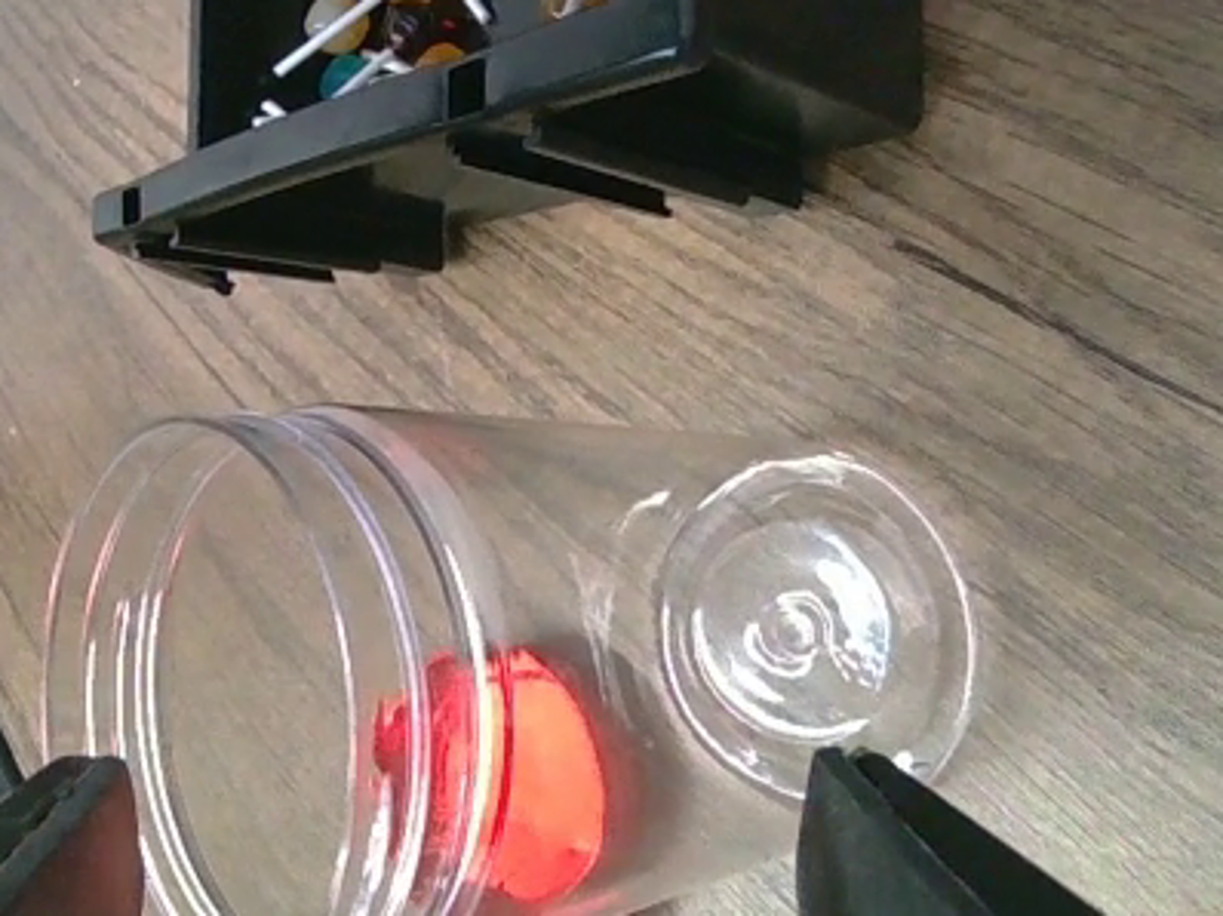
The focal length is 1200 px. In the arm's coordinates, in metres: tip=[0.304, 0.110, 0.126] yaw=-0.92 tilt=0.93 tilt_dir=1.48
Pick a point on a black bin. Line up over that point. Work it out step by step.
Black bin: pixel (751, 47)
Spot straight below the gripper: (1022, 703)
Gap right in the picture: about -0.006 m
Gap up in the picture: about 0.085 m
Picture right, in the arm's axes = (cos(yaw), sin(yaw)) = (cos(-0.92), sin(-0.92)) = (0.606, -0.796)
Picture up, in the arm's axes = (-sin(yaw), cos(yaw)) = (0.796, 0.606)
Move = gap right * picture right + gap up * picture up = -0.006 * (0.606, -0.796) + 0.085 * (0.796, 0.606) = (0.064, 0.056) m
Goal = tip + move = (0.304, 0.110) + (0.064, 0.056) = (0.368, 0.166) m
Distance to move = sqrt(0.064^2 + 0.056^2) = 0.085 m
Lined up before the move (within 0.02 m)? 0.085 >= 0.02, so no
